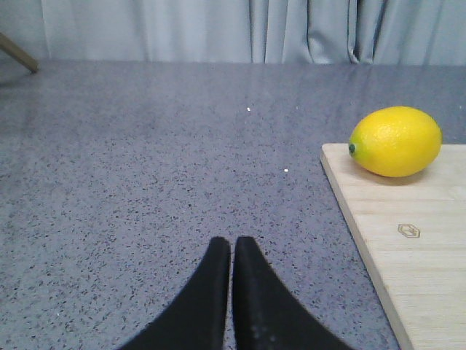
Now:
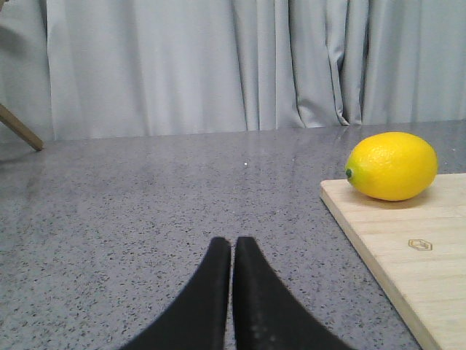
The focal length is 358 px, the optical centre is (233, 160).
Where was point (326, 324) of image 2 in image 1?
[313, 304]
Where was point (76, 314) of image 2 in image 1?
[88, 276]
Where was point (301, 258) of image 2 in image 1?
[296, 230]
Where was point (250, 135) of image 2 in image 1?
[254, 69]
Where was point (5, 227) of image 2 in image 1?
[11, 171]
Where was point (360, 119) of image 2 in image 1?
[371, 57]
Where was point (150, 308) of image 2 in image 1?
[155, 275]
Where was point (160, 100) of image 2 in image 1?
[161, 23]
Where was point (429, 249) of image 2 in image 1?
[416, 236]
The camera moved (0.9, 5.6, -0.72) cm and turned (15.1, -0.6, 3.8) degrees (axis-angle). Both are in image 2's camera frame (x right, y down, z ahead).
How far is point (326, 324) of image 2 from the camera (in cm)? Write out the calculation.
In image 1: (313, 304)
Lens distortion: small
Without the rotation = (313, 304) rotated by (-15.1, 0.6, -3.8) degrees = (344, 423)
Disparity in y = 423 - 324 = 99 px
Pixels from centre = 423 - 160 = 263 px
Depth = (focal length · move down - pixels from centre · move ahead) / disparity = (358 · 5.6 - 263 · (-0.72)) / 99 = (2004.8 - (-189.36)) / 99 = 2194.16 / 99 = 22.2 cm
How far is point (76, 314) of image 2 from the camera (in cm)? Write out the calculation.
In image 1: (88, 276)
Lens distortion: small
Without the rotation = (88, 276) rotated by (-15.1, 0.6, -3.8) degrees = (85, 403)
Disparity in y = 403 - 314 = 89 px
Pixels from centre = 403 - 160 = 243 px
Depth = (focal length · move down - pixels from centre · move ahead) / disparity = (358 · 5.6 - 243 · (-0.72)) / 89 = (2004.8 - (-174.96)) / 89 = 2179.76 / 89 = 24.5 cm
